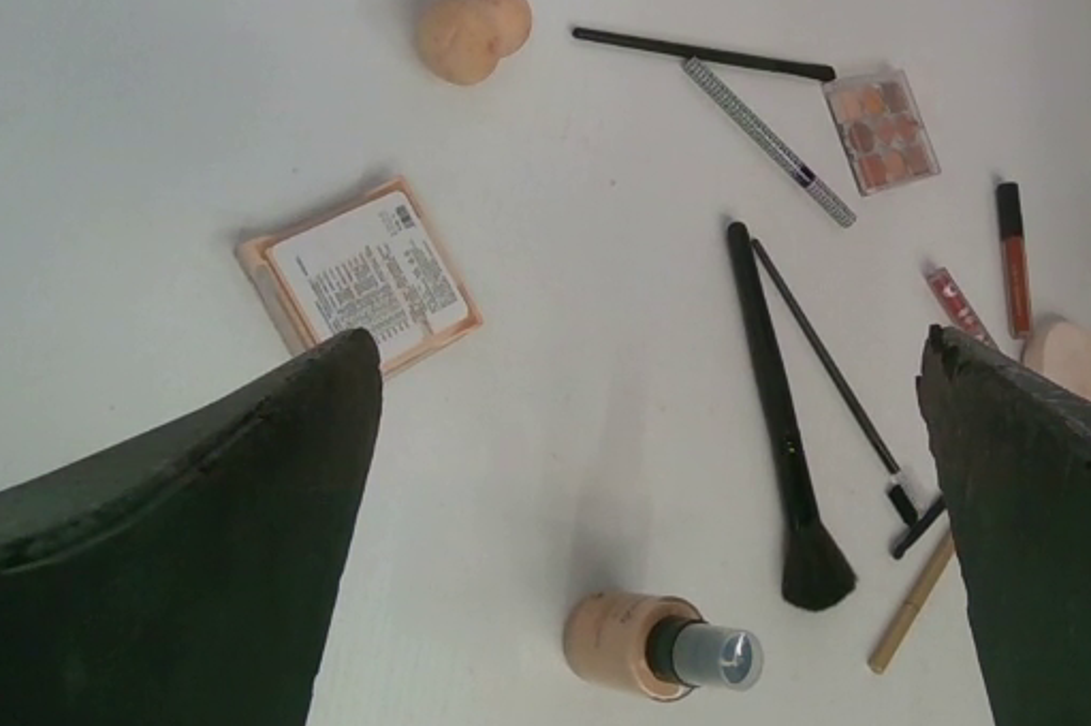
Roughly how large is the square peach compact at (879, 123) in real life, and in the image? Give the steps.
Real size ≈ 7.0 cm
Edge pixels: (862, 75), (901, 184)
Apparent size = √((901 - 862)² + (184 - 75)²) = 116 px
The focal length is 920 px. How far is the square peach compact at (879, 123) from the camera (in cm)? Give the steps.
Depth = focal length · real size / apparent size = 920 · 7.0 / 116 = 55.5 cm
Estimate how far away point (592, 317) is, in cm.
41.6
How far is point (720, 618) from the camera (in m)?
0.411
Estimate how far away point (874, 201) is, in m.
0.539
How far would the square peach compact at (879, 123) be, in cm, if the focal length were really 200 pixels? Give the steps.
Depth = focal length · real size / apparent size = 200 · 7.0 / 116 = 12.1 cm
